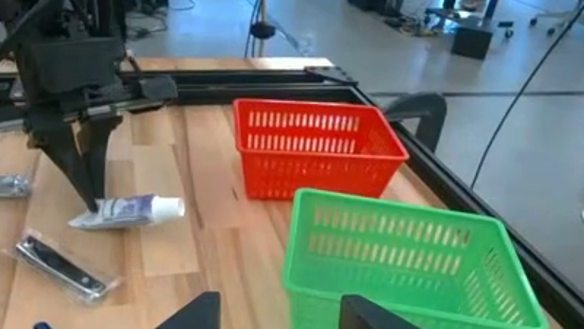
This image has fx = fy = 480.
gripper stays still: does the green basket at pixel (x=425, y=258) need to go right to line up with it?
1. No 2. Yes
1

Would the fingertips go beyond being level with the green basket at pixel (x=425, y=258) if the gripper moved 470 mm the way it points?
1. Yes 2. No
1

